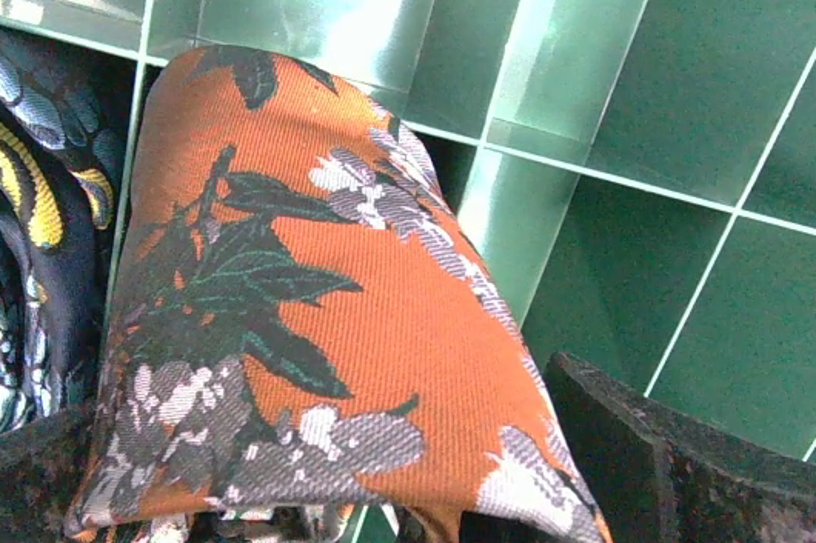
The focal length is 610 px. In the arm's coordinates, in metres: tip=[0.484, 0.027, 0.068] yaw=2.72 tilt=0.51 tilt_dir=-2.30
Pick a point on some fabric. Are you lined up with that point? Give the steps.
Fabric: at (6, 142)
Spot straight below the gripper: (369, 367)
Error right in the picture ≈ -0.056 m
Error up in the picture ≈ 0.061 m
Picture right, in the arm's axes = (cos(yaw), sin(yaw)) = (cos(2.72), sin(2.72)) = (-0.912, 0.409)
Picture up, in the arm's axes = (-sin(yaw), cos(yaw)) = (-0.409, -0.912)
Move = error right · picture right + error up · picture up = -0.056 · (-0.912, 0.409) + 0.061 · (-0.409, -0.912) = (0.026, -0.079) m
Goal = tip + move = (0.484, 0.027) + (0.026, -0.079) = (0.510, -0.052) m
Distance to move = √(0.026² + (-0.079)²) = 0.083 m
Lined up (within 0.02 m)? 0.083 ≥ 0.02, so no
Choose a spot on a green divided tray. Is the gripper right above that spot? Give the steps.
Green divided tray: at (639, 96)
Spot straight below the gripper: (369, 367)
Error right in the picture ≈ 0.081 m
Error up in the picture ≈ 0.059 m
Picture right, in the arm's axes = (cos(yaw), sin(yaw)) = (cos(2.72), sin(2.72)) = (-0.912, 0.409)
Picture up, in the arm's axes = (-sin(yaw), cos(yaw)) = (-0.409, -0.912)
Move = error right · picture right + error up · picture up = 0.081 · (-0.912, 0.409) + 0.059 · (-0.409, -0.912) = (-0.098, -0.021) m
Goal = tip + move = (0.484, 0.027) + (-0.098, -0.021) = (0.386, 0.006) m
Distance to move = √((-0.098)² + (-0.021)²) = 0.100 m
Lined up (within 0.02 m)? 0.100 ≥ 0.02, so no
